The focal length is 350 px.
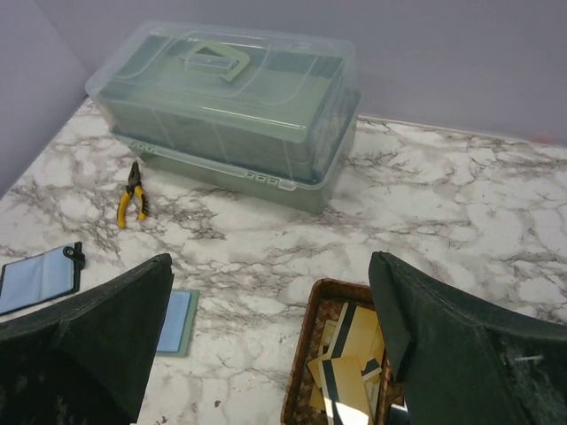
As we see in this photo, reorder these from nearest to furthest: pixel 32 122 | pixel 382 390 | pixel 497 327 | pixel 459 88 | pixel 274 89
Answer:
pixel 497 327 < pixel 382 390 < pixel 274 89 < pixel 459 88 < pixel 32 122

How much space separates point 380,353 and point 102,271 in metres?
0.494

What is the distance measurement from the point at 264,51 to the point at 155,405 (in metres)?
0.545

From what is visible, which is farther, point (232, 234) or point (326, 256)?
point (232, 234)

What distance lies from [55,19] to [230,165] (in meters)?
0.648

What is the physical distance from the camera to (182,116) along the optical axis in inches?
19.76

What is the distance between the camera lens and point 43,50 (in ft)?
2.699

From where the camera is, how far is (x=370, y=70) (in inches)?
24.13

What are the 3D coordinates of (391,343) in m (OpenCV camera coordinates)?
(0.039, 0.047, 0.127)

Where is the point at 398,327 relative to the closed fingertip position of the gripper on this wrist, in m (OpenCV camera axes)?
(0.044, 0.019, -0.031)

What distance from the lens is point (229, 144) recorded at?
510 millimetres

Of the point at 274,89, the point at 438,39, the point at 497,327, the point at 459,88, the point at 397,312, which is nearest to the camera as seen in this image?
the point at 497,327

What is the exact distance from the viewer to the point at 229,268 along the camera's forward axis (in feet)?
1.915

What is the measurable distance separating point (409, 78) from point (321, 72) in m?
0.201

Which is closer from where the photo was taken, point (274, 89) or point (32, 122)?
point (274, 89)

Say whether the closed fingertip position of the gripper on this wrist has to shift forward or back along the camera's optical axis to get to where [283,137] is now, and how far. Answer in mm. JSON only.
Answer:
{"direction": "forward", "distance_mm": 299}

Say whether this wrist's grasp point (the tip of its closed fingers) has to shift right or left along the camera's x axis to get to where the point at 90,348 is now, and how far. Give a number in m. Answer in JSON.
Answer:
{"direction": "left", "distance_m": 0.044}

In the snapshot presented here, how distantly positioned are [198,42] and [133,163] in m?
0.307

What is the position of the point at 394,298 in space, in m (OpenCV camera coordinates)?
(0.038, 0.030, 0.122)

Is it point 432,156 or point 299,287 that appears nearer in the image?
point 299,287

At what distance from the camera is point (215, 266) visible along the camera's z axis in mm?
589

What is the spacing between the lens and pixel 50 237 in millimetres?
683

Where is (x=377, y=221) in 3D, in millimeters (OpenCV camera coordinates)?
(153, 11, 580)

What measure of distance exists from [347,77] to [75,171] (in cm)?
62.6

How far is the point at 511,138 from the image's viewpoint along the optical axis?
617mm

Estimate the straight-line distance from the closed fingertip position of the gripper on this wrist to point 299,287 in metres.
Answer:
0.409

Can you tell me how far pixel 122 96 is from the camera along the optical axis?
53.5cm
